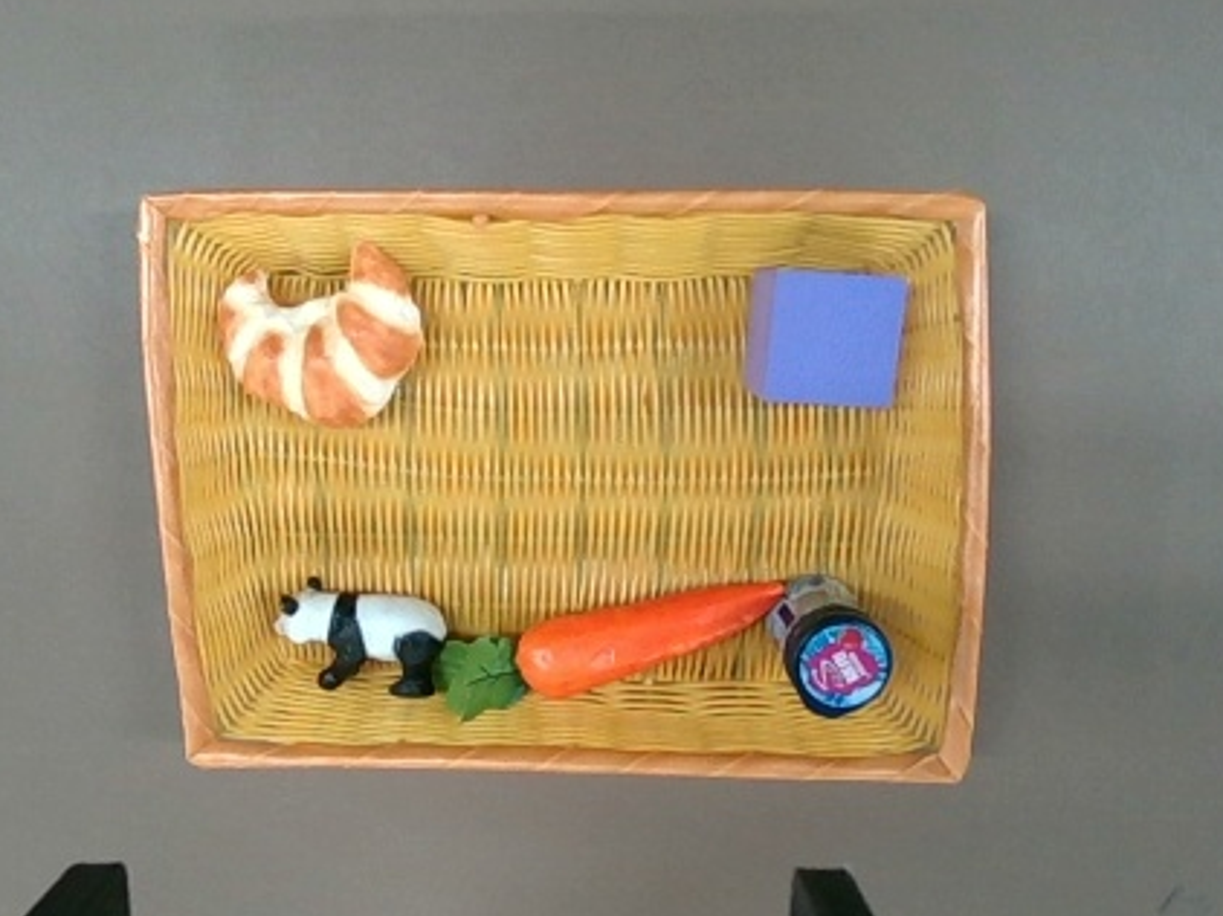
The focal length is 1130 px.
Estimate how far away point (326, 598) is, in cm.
59.4
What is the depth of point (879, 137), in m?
0.56
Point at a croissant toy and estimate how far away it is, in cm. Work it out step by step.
Location: (331, 355)
Edge pixels: (233, 369), (417, 317)
Span in pixels = sqrt((417 - 233)**2 + (369 - 317)**2) = 191 px
True span ~ 9.5 cm
Depth = focal length * true span / span in pixels = 1130 * 9.5 / 191 = 56.2 cm
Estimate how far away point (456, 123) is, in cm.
57.0
